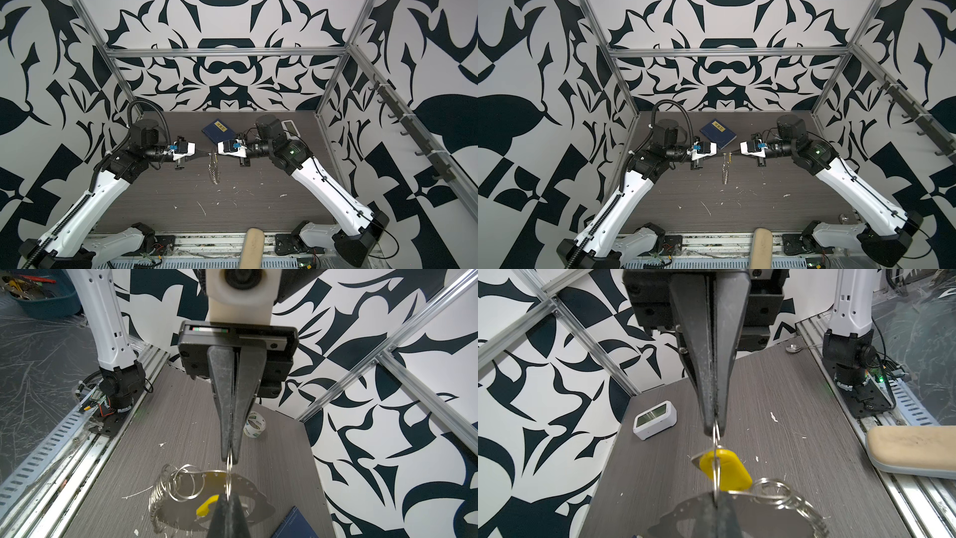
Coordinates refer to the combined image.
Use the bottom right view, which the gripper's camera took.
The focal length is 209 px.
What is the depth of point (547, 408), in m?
0.606
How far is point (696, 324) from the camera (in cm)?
11.1
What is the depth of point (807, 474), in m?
0.417
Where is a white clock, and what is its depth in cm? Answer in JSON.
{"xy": [655, 419], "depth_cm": 65.6}
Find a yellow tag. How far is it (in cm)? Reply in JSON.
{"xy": [726, 469], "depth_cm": 11.1}
